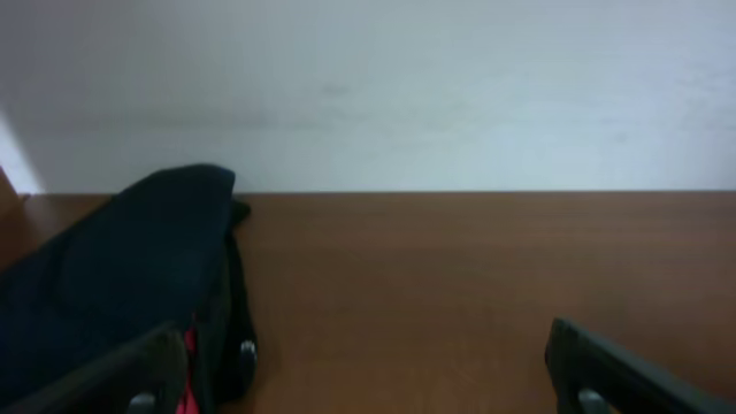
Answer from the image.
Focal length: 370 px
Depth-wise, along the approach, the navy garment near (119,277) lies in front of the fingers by 24.3 centimetres.
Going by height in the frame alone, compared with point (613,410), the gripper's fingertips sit higher.
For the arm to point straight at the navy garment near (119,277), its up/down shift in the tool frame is 16.3 centimetres down.
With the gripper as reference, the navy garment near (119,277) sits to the left.
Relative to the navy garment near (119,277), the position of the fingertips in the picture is lower.
